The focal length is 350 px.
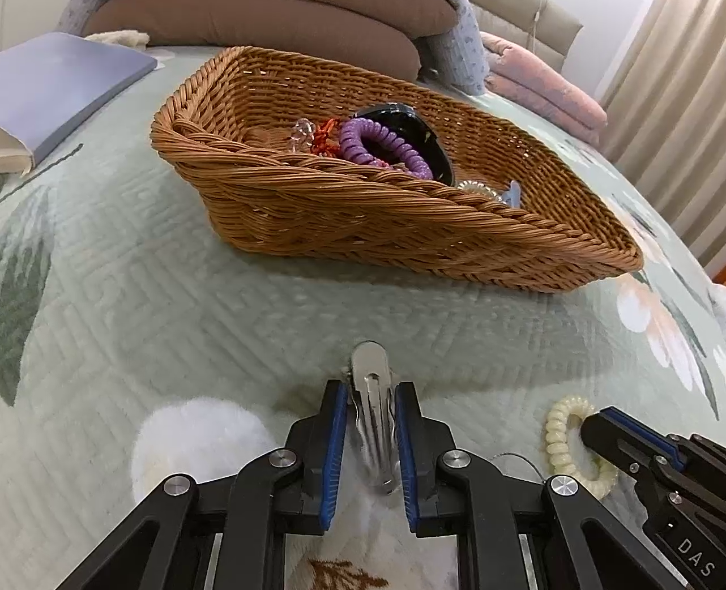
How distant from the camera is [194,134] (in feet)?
0.304

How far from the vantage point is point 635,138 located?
1394 mm

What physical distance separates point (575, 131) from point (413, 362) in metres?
1.496

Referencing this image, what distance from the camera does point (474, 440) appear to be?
0.129 m

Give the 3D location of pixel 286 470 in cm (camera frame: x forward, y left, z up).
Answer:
(7.3, 1.8, -4.1)

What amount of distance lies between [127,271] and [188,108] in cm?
7.3

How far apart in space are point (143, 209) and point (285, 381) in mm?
119

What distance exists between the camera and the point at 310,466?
76 mm

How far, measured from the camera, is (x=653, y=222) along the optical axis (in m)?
0.691

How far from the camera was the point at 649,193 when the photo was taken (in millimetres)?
1342

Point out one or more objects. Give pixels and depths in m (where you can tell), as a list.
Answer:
- silver hair clip (372, 399): 0.119 m
- black bangle (414, 125)
- wicker basket (380, 229): 0.138 m
- blue notebook (35, 88)
- purple spiral tie (384, 141)

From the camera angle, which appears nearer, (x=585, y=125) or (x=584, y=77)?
(x=585, y=125)

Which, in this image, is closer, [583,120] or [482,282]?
[482,282]

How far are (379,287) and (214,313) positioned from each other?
0.077 m

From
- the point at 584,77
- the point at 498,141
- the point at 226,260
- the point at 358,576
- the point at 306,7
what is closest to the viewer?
the point at 358,576

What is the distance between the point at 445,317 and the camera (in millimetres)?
168

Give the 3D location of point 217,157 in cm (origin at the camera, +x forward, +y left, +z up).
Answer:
(8.9, 4.2, 4.0)

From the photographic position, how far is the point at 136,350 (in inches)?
4.26
